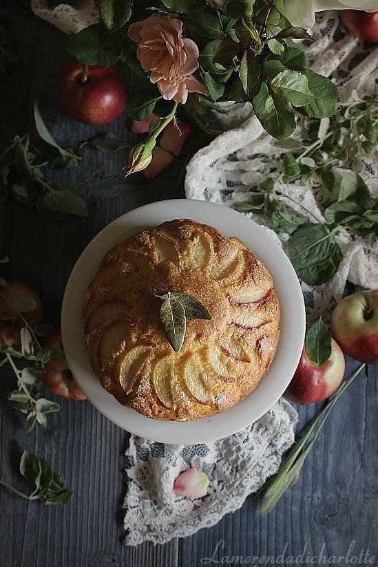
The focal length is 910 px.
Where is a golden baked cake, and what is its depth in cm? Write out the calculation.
Location: (206, 341)
Endpoints: (141, 413), (219, 232)
Apparent size = √((219 − 141)² + (413 − 232)²) = 197 px
Physical size ≈ 20.1 cm
Depth = focal length × physical size / apparent size = 910 × 20.1 / 197 = 92.8 cm
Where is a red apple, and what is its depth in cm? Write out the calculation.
Location: (60, 373)
Endpoints: (49, 335), (69, 399)
Apparent size = √((69 − 49)² + (399 − 335)²) = 67 px
Physical size ≈ 7.8 cm
Depth = focal length × physical size / apparent size = 910 × 7.8 / 67 = 105.9 cm
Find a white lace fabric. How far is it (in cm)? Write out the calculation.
Location: (213, 459)
Endpoints: (124, 520), (296, 422)
Apparent size = √((296 − 124)² + (520 − 422)²) = 198 px
Physical size ≈ 23.0 cm
Depth = focal length × physical size / apparent size = 910 × 23.0 / 198 = 105.7 cm
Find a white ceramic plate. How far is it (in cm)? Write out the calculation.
Location: (286, 333)
Endpoints: (146, 205), (231, 434)
Apparent size = √((231 − 146)² + (434 − 205)²) = 244 px
Physical size ≈ 26.4 cm
Depth = focal length × physical size / apparent size = 910 × 26.4 / 244 = 98.5 cm
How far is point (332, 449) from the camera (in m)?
1.087
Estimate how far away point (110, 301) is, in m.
0.947
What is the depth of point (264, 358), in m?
0.948
